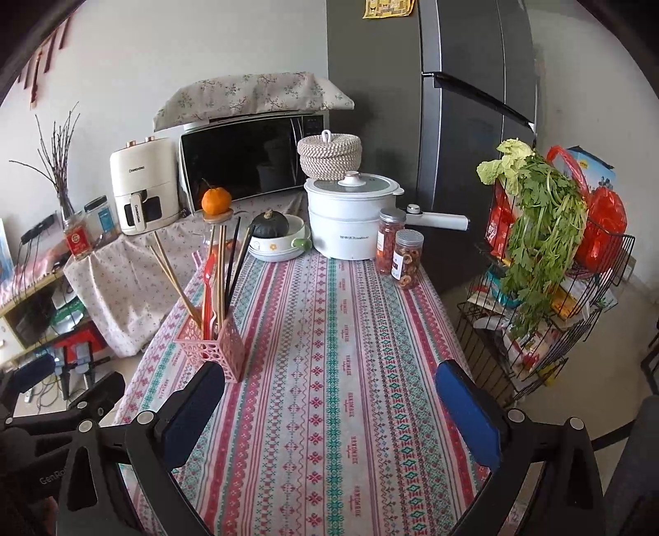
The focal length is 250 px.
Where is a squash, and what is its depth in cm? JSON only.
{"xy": [271, 224], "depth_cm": 59.7}
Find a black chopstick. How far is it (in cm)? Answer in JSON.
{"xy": [227, 300], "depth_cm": 33.5}
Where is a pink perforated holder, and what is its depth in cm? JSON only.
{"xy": [227, 350], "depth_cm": 33.2}
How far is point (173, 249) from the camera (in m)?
0.70
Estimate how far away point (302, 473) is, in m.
0.25
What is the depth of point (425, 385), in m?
0.34
